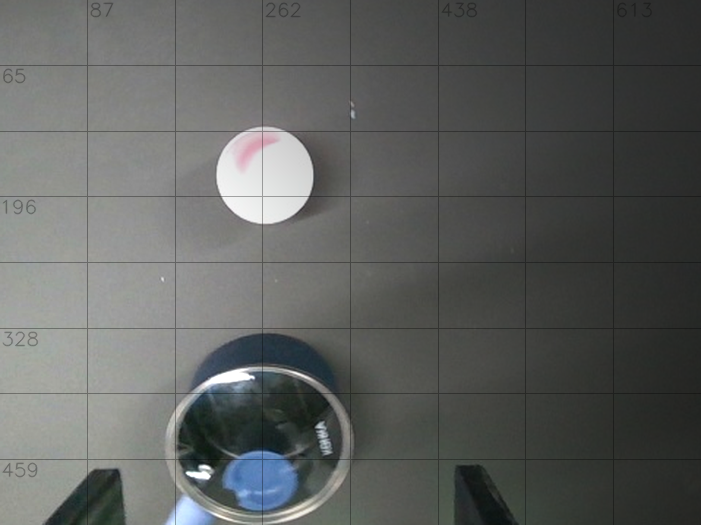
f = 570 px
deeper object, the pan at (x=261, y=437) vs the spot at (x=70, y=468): The spot at (x=70, y=468).
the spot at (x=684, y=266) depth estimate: 610 mm.
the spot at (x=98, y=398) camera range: 567 mm.
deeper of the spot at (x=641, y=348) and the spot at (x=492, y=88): The spot at (x=641, y=348).
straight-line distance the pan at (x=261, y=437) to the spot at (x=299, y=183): 230 mm.
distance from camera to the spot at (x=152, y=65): 489 mm.
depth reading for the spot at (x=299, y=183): 467 mm.
